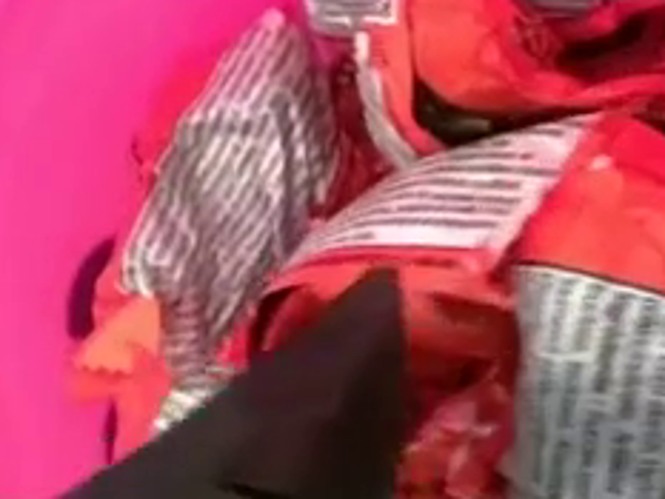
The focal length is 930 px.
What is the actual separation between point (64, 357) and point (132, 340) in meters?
0.023

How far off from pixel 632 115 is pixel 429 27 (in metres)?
0.027

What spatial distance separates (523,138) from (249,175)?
5.0cm

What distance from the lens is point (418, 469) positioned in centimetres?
10.1

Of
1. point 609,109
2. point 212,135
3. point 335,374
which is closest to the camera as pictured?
point 335,374

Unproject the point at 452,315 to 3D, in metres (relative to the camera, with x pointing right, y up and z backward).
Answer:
(0.013, -0.007, -0.097)

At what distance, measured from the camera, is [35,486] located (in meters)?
0.156

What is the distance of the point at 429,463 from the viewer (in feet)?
0.328

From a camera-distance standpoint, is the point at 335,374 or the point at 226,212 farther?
the point at 226,212

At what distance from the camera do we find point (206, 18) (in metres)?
0.141

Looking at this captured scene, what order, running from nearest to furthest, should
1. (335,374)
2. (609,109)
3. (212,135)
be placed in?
(335,374) → (609,109) → (212,135)

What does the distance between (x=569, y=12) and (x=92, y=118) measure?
75 mm

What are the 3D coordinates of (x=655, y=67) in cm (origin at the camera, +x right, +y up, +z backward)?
(4.1, 2.3, -11.2)

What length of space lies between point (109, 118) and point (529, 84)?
6.9cm

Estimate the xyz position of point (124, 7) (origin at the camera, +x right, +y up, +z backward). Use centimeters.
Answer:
(-3.0, 3.5, -13.5)

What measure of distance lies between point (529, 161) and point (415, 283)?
0.020 meters

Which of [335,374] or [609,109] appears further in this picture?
[609,109]

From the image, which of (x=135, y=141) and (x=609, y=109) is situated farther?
(x=135, y=141)

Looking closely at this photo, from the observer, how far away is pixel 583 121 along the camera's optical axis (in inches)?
4.13

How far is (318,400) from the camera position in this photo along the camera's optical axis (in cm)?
7.5

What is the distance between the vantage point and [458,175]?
0.331 ft

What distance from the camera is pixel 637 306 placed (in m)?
0.089

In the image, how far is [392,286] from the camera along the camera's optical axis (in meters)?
0.098
